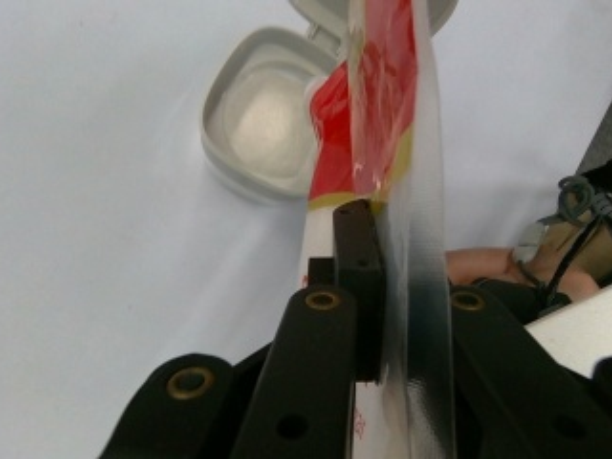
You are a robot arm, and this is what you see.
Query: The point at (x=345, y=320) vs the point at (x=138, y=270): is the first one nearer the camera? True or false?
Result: true
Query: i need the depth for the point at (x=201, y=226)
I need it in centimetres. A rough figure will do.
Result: 29 cm
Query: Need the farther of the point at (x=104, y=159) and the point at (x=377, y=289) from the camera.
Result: the point at (x=104, y=159)
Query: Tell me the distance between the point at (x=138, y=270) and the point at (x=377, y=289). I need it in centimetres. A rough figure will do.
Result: 24 cm
